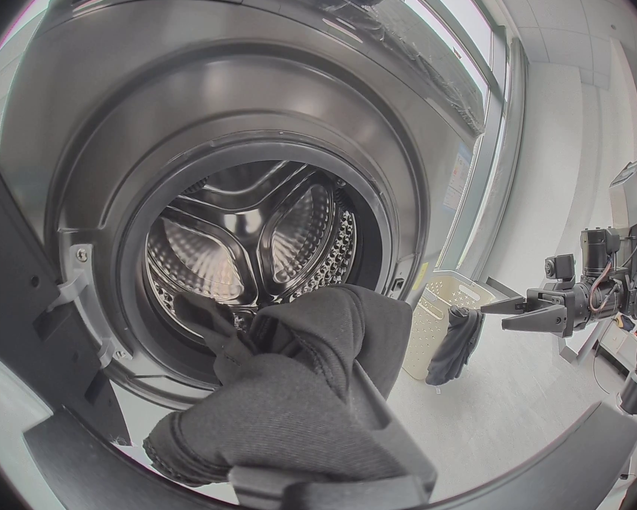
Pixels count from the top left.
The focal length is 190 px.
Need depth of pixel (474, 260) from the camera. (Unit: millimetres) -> Somewhere near 1616 mm.
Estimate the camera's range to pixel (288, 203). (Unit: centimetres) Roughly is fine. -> Estimated at 46 cm.
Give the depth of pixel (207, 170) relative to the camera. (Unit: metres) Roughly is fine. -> I'd estimate 0.12 m.
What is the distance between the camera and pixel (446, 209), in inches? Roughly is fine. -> Estimated at 11 in.
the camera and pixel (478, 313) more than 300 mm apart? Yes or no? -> yes
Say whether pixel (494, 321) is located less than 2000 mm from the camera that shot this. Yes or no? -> yes
